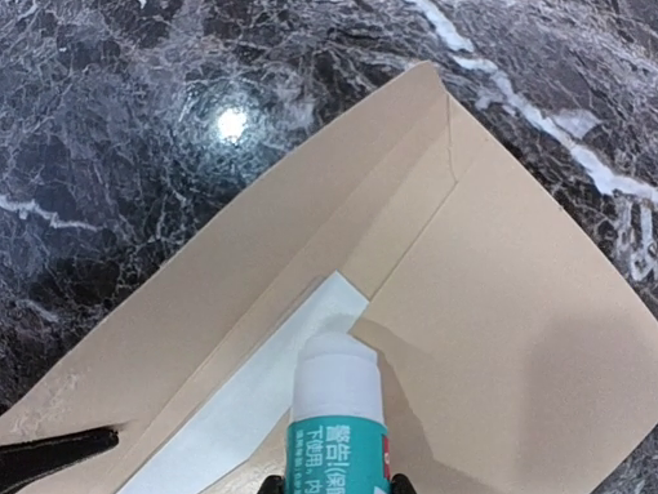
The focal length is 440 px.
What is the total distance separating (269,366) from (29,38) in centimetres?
15.6

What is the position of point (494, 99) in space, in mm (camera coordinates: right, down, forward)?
(44, -39, 108)

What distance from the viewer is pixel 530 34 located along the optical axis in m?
0.11

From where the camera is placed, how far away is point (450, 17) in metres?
0.11

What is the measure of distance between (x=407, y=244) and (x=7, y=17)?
0.19 meters

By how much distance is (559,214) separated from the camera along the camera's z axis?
0.343ft

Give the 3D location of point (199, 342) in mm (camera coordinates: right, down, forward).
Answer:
(-35, 25, 112)

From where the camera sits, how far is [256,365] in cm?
11.6

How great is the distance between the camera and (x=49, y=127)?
131mm

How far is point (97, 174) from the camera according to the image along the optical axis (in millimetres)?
127

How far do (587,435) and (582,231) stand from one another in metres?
0.06

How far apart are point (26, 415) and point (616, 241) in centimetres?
15.0

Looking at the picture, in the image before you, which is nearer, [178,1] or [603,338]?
[603,338]

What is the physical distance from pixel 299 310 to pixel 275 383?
2.2 cm

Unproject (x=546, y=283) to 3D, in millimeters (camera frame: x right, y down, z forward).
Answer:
(56, 9, 105)

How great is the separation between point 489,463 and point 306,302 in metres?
0.07

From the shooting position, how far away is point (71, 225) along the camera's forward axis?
12.8cm

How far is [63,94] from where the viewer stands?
0.427 ft

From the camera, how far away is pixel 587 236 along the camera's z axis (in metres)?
0.10
